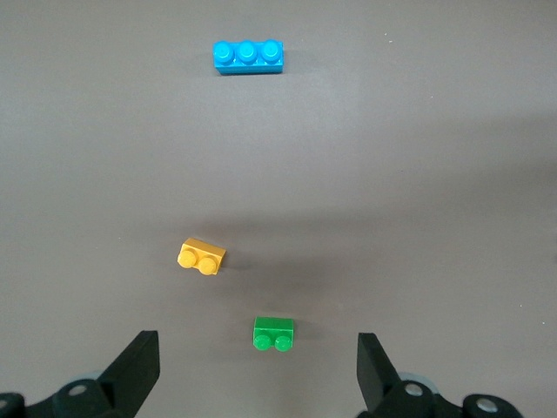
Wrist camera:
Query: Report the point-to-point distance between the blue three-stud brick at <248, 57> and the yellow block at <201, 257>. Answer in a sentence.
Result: That's roughly 0.287 m.
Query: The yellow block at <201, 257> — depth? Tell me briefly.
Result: 0.501 m, roughly.
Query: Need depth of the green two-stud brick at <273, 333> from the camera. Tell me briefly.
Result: Maybe 0.527 m.
